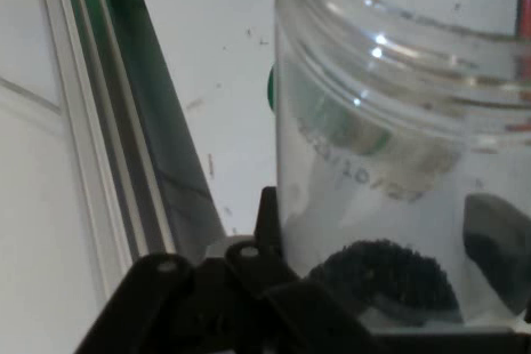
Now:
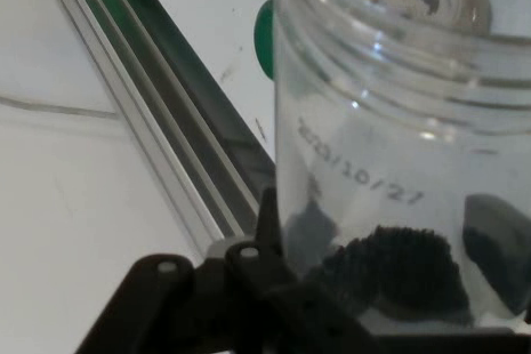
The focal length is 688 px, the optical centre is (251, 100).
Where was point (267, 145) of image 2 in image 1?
[214, 180]
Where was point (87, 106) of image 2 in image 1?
[32, 92]
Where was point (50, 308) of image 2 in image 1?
out of view
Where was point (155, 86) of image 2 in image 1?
[110, 95]
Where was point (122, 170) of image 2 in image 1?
[46, 165]
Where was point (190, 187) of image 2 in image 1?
[112, 202]
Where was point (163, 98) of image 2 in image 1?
[114, 109]
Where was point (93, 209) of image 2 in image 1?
[5, 192]
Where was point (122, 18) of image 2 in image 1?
[98, 22]
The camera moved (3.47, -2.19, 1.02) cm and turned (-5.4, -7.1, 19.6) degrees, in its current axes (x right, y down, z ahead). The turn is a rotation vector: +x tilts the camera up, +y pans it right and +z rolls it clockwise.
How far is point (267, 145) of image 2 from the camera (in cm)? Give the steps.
In image 1: (214, 180)
Lens distortion: small
Corrected for the turn = (214, 180) rotated by (5.4, 7.1, -19.6) degrees = (316, 109)
Parallax in x = 316 - 267 = 49 px
Pixels from centre = 316 - 251 = 65 px
Depth = (focal length * move right - pixels from centre * move ahead) / parallax = (688 * 3.47 - 65 * 1.02) / 49 = (2387.36 - 66.3) / 49 = 2321.06 / 49 = 47.4 cm
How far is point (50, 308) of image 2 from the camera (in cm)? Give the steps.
In image 1: out of view, so can't triangulate
Estimated depth ~ 56.2 cm
